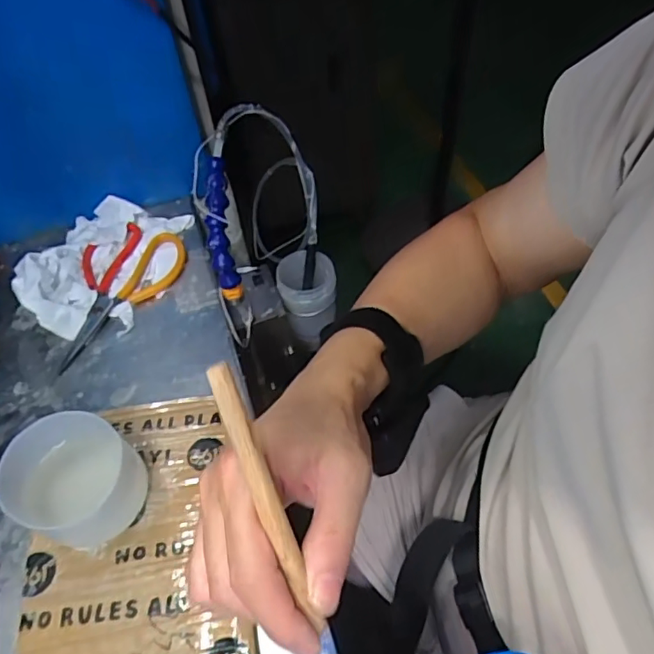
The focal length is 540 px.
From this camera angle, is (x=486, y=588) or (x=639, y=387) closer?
(x=639, y=387)

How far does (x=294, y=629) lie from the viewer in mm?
226

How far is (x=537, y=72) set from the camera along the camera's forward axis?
1290mm

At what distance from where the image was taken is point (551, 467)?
277mm

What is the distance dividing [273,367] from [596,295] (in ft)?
1.820

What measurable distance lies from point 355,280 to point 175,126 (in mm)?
1073

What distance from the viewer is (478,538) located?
36.3 centimetres

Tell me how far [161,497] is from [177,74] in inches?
17.90

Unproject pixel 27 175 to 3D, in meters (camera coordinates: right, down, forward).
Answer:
(-0.365, -0.184, 0.674)

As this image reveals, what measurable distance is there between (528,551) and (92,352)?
46.4 cm

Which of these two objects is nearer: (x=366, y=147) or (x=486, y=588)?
(x=486, y=588)

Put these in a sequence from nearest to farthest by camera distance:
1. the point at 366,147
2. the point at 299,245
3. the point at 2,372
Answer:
the point at 2,372 < the point at 299,245 < the point at 366,147

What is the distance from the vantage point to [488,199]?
41.8 centimetres

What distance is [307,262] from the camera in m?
0.718

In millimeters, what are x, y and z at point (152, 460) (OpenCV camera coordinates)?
(-157, 120, 486)

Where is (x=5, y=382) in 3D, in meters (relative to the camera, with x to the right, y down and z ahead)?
(-0.328, 0.057, 0.557)

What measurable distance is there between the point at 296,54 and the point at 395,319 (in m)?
0.843

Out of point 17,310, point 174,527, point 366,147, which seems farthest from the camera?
point 366,147

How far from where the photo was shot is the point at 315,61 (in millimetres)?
1097

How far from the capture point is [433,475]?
1.843 feet

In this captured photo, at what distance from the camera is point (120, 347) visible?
582mm

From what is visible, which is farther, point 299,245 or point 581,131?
point 299,245

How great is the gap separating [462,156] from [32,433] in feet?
4.153
